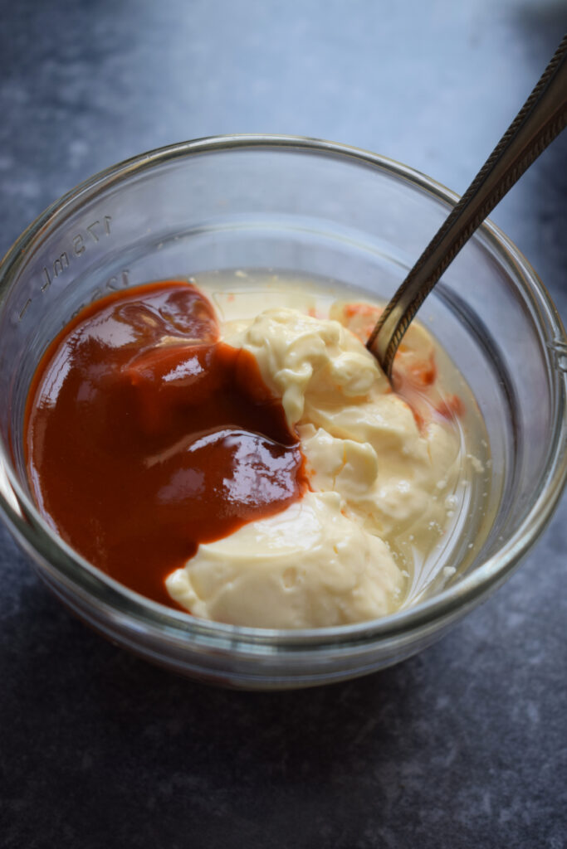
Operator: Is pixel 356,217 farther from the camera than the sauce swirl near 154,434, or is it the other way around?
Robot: Pixel 356,217.
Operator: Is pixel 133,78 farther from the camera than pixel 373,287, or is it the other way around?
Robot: Pixel 133,78.
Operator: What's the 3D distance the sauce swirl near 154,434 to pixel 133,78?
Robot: Roughly 11.1 centimetres.
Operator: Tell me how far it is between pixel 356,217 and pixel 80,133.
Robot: Roughly 7.0 centimetres.
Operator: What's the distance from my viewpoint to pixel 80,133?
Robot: Roughly 26.3 centimetres.
